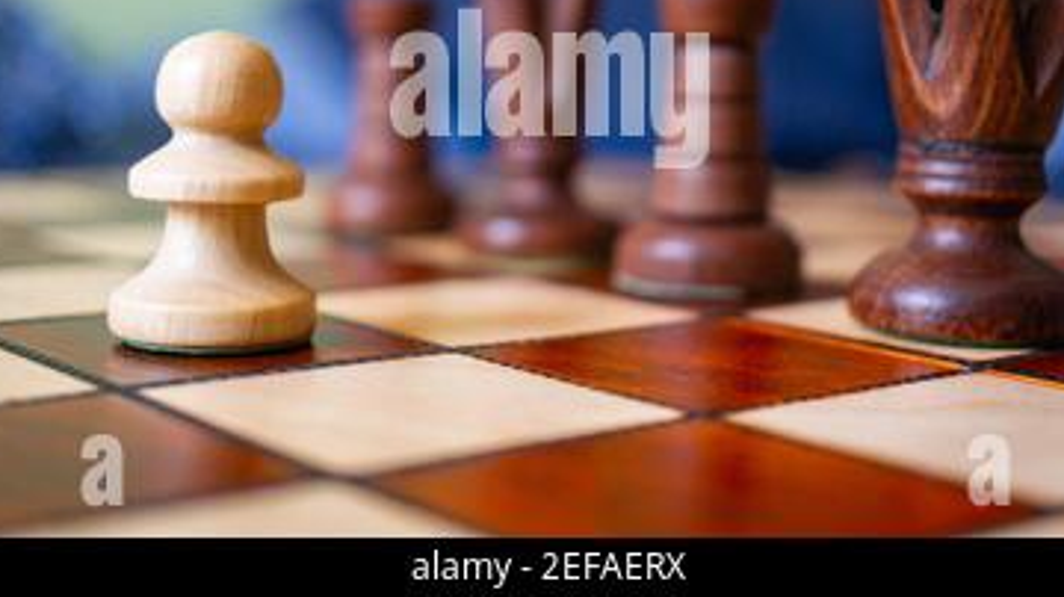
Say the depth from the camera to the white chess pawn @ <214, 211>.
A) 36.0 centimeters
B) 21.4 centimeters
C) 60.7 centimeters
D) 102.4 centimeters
A) 36.0 centimeters
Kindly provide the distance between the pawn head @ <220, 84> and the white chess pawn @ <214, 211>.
1.9 centimeters.
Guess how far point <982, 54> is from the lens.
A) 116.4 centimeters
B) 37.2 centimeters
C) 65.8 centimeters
B) 37.2 centimeters
